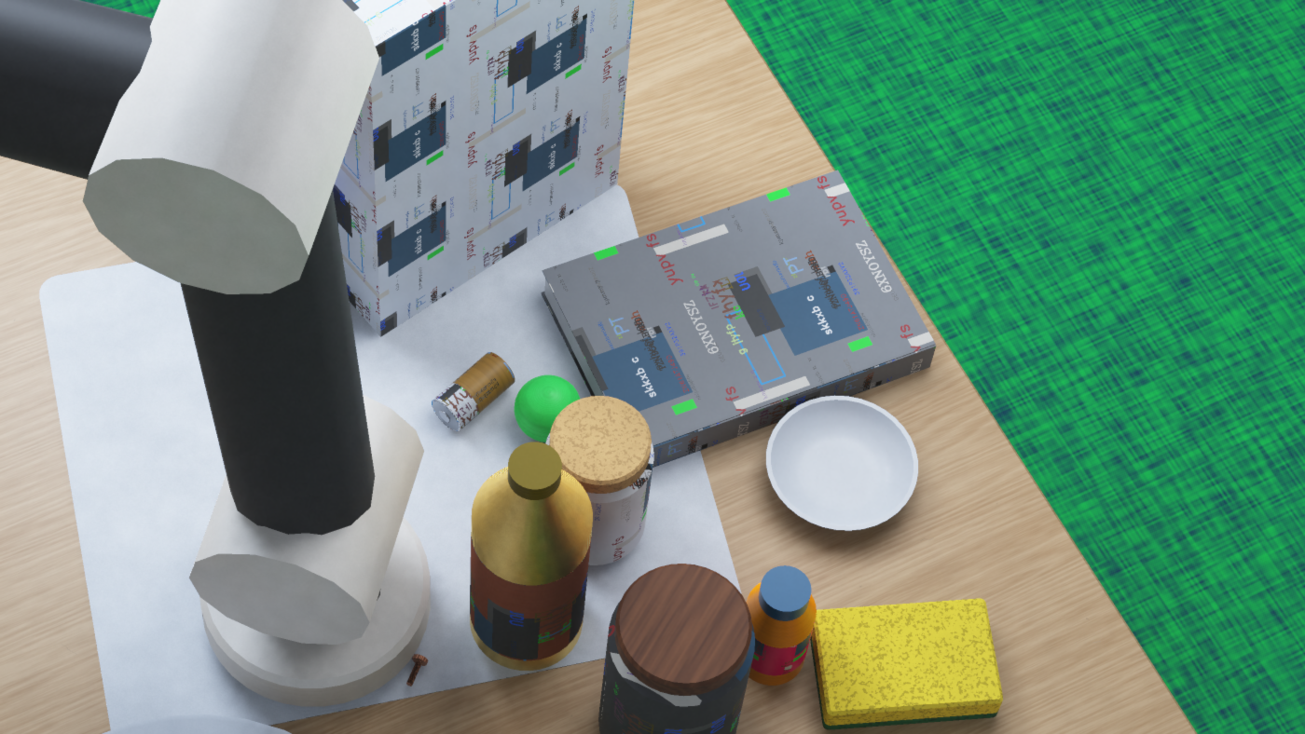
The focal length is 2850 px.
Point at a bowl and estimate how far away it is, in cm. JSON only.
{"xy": [842, 463], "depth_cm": 181.3}
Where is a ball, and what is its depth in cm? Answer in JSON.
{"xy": [542, 404], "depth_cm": 177.8}
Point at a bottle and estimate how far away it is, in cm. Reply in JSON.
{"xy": [780, 624], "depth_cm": 167.4}
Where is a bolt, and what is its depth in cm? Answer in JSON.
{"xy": [417, 667], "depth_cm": 172.0}
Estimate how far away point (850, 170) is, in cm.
291.7
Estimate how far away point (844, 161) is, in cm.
292.2
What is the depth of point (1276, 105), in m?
2.993
